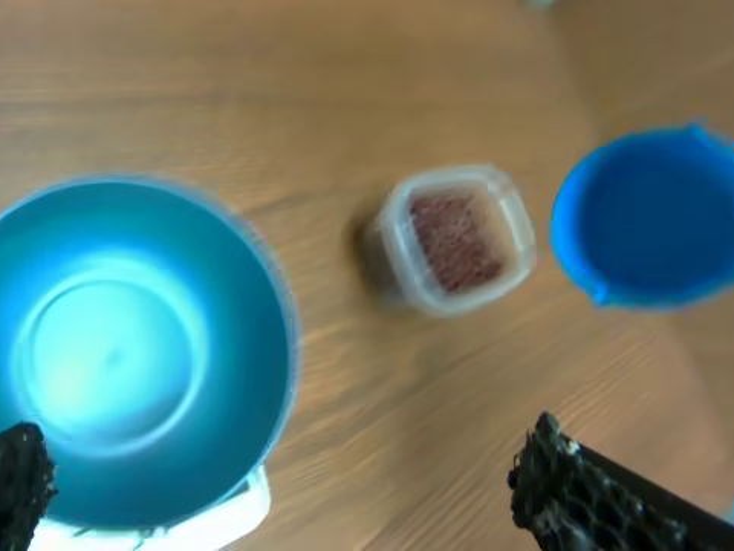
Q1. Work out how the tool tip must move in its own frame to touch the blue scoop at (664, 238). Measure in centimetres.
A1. right 18.8 centimeters, down 2.0 centimeters, forward 16.3 centimeters

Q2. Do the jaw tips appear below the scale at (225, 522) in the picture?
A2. no

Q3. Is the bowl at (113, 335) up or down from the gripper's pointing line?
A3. down

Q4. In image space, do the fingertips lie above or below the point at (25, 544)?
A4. above

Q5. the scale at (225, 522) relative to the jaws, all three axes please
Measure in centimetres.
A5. left 4.3 centimeters, down 20.8 centimeters, forward 14.4 centimeters

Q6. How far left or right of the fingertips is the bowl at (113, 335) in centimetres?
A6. left 10.3 centimeters

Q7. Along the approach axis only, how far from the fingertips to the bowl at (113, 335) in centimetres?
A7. 17.0 centimeters

